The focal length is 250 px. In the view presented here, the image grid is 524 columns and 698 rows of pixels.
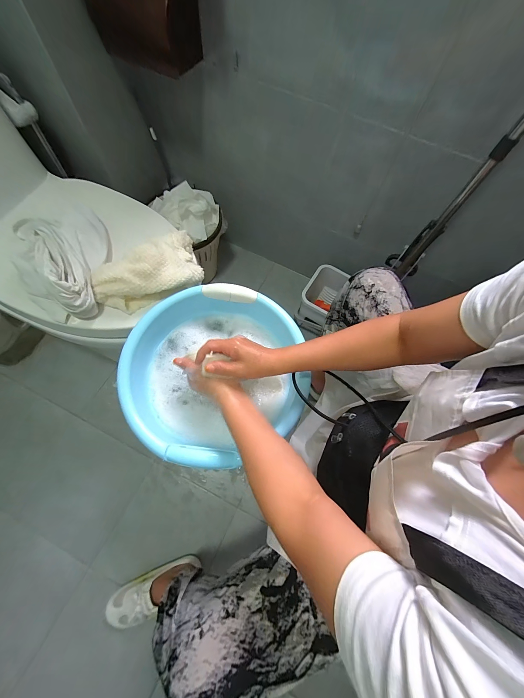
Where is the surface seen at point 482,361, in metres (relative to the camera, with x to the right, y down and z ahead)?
(0.210, 0.012, 0.238)

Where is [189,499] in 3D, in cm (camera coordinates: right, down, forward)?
(-23.1, 47.7, 77.8)

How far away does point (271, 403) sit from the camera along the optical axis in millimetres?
497

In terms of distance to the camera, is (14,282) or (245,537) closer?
(14,282)

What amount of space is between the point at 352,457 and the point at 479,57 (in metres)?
0.98

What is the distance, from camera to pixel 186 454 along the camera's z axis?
405mm

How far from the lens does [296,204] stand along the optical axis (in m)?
0.80

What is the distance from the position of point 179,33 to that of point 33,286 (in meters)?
0.61

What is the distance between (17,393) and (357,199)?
4.138 feet

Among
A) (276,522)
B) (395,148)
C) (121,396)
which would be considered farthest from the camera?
(395,148)

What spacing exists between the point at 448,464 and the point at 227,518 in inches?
29.58

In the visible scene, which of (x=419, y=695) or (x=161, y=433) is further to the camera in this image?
(x=161, y=433)

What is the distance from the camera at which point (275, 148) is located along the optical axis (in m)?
0.69

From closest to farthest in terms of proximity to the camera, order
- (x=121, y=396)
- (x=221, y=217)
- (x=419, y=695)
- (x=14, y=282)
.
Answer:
(x=419, y=695), (x=121, y=396), (x=14, y=282), (x=221, y=217)

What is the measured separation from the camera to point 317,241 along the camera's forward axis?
2.939ft

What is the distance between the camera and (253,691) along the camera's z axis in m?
0.31

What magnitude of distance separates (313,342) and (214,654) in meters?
0.44

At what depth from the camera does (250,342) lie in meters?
0.41

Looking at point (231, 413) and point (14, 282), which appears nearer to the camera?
point (231, 413)

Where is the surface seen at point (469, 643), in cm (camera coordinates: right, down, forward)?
(10.3, 14.7, 12.3)

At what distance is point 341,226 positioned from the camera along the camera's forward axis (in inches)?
32.40

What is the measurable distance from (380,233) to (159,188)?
29.84 inches

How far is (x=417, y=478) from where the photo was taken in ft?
0.77
